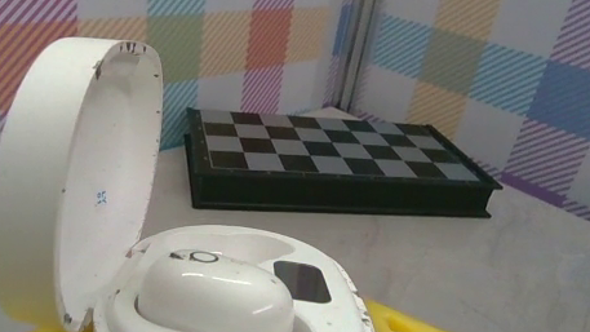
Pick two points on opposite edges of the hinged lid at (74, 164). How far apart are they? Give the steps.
Actual size ≈ 3.7 cm
Endpoints: (47, 325), (96, 39)
Size in pixels = √((96 - 47)² + (325 - 39)²) = 290 px
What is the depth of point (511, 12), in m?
0.72
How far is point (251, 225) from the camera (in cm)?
52.4
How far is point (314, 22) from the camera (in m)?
0.81
